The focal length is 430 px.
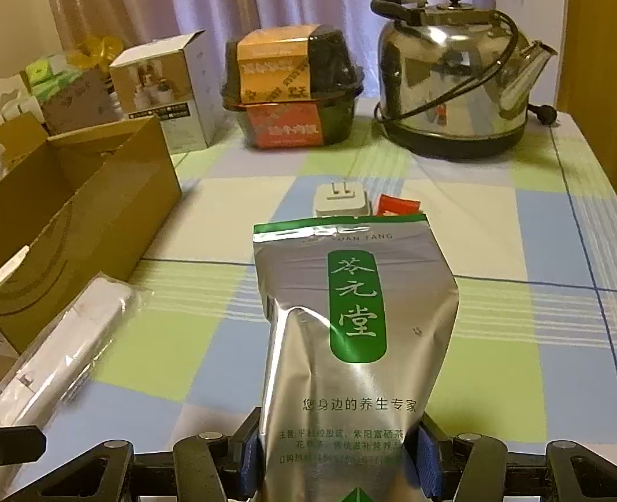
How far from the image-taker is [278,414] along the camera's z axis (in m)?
0.109

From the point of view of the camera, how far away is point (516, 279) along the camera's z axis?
0.386 meters

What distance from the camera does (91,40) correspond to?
1.565 meters

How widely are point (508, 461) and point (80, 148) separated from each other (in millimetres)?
637

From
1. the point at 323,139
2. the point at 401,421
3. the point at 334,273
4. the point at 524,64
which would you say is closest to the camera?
the point at 401,421

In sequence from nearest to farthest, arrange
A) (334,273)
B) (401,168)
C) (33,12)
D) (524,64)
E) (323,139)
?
(334,273), (524,64), (401,168), (323,139), (33,12)

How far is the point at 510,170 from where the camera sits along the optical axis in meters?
0.531

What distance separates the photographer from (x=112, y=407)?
338 millimetres

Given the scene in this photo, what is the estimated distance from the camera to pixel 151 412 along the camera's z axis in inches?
13.01

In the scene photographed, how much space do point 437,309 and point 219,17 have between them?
162.7cm

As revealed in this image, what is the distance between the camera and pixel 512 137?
540 millimetres

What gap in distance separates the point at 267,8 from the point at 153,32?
0.493 metres

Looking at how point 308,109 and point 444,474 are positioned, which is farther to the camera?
point 308,109

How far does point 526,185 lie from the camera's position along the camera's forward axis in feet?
1.645

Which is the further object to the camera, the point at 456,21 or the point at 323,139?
the point at 323,139

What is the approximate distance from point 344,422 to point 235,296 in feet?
1.078

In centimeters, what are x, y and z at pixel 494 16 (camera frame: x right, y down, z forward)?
(21.9, -30.0, 44.4)

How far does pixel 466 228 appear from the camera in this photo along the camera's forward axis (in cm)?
45.4

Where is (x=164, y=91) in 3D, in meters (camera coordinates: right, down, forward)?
(-0.224, -0.254, 0.619)

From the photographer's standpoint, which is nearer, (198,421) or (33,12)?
(198,421)

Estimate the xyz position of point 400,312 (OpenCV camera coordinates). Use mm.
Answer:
(26, 17, 121)

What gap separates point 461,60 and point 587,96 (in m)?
0.347

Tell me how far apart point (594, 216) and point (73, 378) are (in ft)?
1.773
